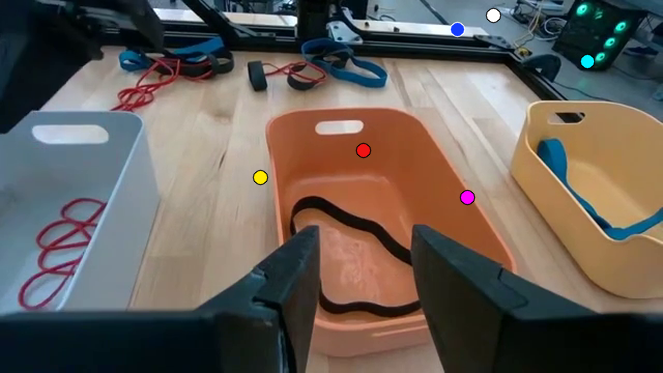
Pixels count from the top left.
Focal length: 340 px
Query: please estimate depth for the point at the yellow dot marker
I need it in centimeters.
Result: Approx. 35.5 cm
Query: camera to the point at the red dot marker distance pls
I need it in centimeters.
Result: Approx. 34.6 cm
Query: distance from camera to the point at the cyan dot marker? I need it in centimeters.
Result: Approx. 285.5 cm
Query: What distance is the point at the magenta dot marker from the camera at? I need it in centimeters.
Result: Approx. 24.8 cm
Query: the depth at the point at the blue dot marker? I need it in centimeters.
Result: Approx. 71.6 cm
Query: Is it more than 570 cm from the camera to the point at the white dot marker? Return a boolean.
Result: False
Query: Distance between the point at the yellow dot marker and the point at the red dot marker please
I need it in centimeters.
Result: Approx. 11.1 cm
